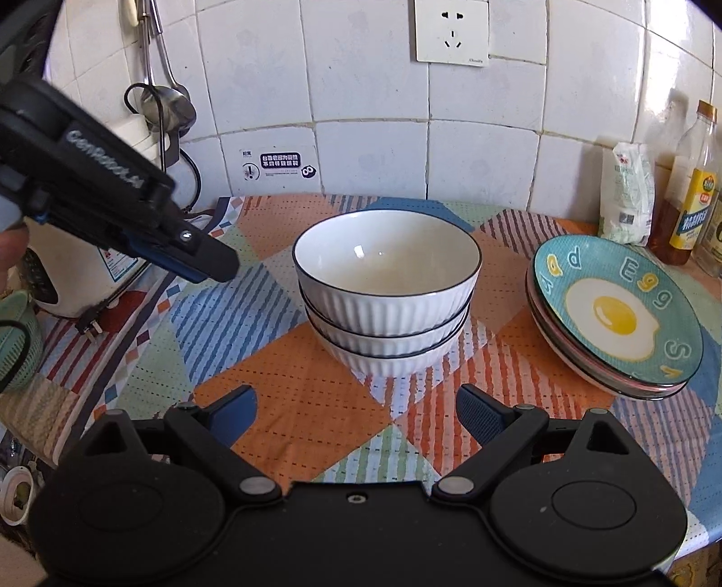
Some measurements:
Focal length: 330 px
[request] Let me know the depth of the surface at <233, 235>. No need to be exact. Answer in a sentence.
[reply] The depth is 17 inches.
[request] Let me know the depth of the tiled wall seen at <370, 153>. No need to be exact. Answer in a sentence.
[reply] The depth is 17 inches.
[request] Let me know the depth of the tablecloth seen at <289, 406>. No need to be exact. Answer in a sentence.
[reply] The depth is 10 inches.
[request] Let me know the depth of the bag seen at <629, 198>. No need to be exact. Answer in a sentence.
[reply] The depth is 13 inches.
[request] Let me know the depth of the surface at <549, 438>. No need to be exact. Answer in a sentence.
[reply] The depth is 3 inches.
